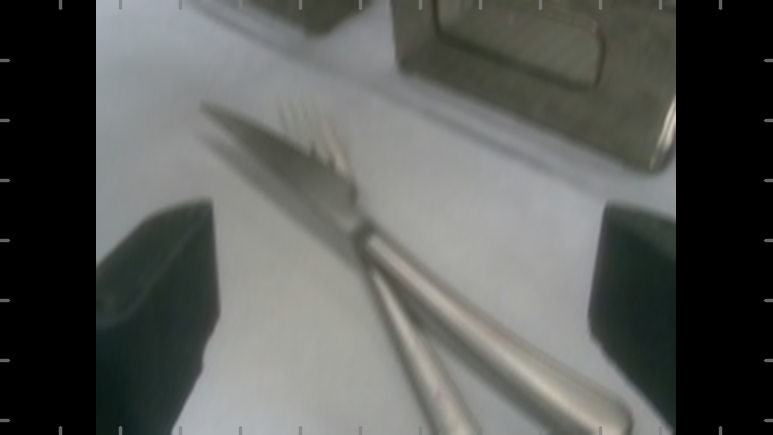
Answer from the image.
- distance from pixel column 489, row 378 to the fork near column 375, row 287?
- about 0.053 m
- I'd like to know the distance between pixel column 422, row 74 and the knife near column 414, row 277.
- about 0.135 m
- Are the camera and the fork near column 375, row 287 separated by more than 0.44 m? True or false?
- false
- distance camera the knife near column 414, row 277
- about 0.213 m
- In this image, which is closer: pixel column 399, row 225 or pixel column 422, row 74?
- pixel column 399, row 225
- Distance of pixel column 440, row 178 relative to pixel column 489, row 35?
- about 0.088 m
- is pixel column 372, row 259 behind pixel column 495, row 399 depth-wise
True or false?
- true
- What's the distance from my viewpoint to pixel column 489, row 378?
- about 0.195 m
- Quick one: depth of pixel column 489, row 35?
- about 0.292 m
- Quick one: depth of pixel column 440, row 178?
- about 0.259 m
